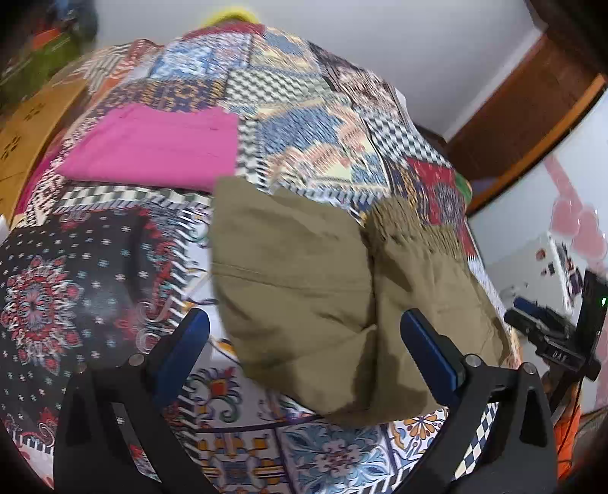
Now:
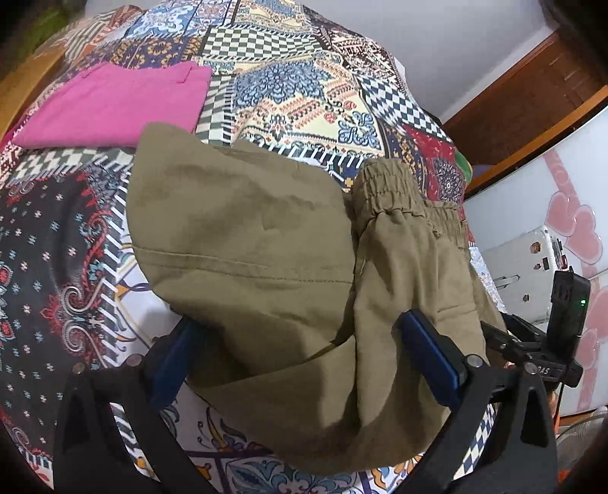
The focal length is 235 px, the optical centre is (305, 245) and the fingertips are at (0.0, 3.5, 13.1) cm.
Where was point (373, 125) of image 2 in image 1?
[379, 163]
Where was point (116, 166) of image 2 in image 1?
[171, 204]
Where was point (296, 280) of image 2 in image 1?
[330, 290]
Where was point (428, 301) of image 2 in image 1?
[429, 301]
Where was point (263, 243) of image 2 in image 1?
[306, 264]
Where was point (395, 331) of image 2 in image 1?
[400, 326]
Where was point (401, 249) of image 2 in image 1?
[404, 264]
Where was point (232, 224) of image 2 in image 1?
[284, 251]
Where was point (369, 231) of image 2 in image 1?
[381, 253]
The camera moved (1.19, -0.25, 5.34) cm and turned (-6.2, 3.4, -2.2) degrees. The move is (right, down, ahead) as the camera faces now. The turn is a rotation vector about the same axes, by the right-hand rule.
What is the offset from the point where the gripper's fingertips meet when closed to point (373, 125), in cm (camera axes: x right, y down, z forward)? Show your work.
Same point in image 1: (379, 163)
Lens distortion: too large to triangulate
Depth ≈ 23.0 cm
Right of the camera ≈ 7.6 cm
Down from the camera ≈ -13.4 cm
Offset = (right, down, depth) − fingertips = (7.6, -13.4, 23.0) − (0.0, 3.5, 13.1) = (7.6, -16.9, 9.9) cm
Between the fingers? no
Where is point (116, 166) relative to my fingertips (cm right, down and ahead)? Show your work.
Same point in image 1: (171, 204)
Lens distortion: too large to triangulate
Depth ≈ 13.9 cm
Right of the camera ≈ -15.7 cm
Down from the camera ≈ -6.6 cm
Offset = (right, down, depth) − fingertips = (-15.7, -6.6, 13.9) − (0.0, 3.5, 13.1) = (-15.7, -10.1, 0.8) cm
Between the fingers? no
